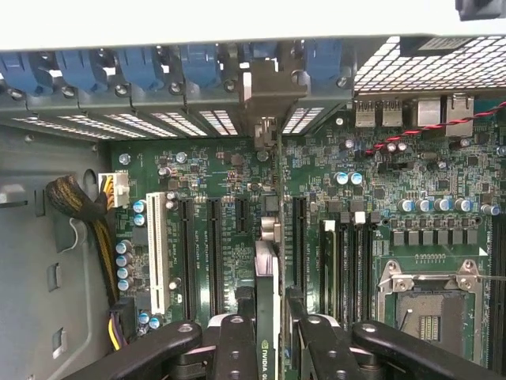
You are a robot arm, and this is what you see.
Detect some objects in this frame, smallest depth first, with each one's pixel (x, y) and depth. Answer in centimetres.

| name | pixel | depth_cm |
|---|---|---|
| blue plastic latch | [322, 56] | 9.9 |
| blue plastic latch | [141, 66] | 10.1 |
| blue plastic latch | [201, 66] | 10.2 |
| blue plastic latch | [24, 71] | 10.2 |
| blue plastic latch | [82, 70] | 10.3 |
| white power connector | [120, 182] | 21.1 |
| white expansion slot | [156, 210] | 21.4 |
| black expansion slot | [299, 203] | 21.4 |
| silver blue capacitor | [356, 178] | 21.5 |
| silver blue capacitor | [341, 178] | 21.6 |
| black expansion slot | [241, 203] | 21.7 |
| silver blue capacitor | [139, 207] | 21.9 |
| black expansion slot | [213, 205] | 21.9 |
| black expansion slot | [186, 207] | 22.0 |
| silver blue capacitor | [139, 220] | 22.0 |
| silver blue capacitor | [124, 246] | 22.1 |
| black expansion slot | [497, 315] | 22.3 |
| green computer motherboard | [382, 235] | 22.4 |
| silver blue capacitor | [143, 318] | 22.5 |
| silver blue capacitor | [155, 322] | 22.6 |

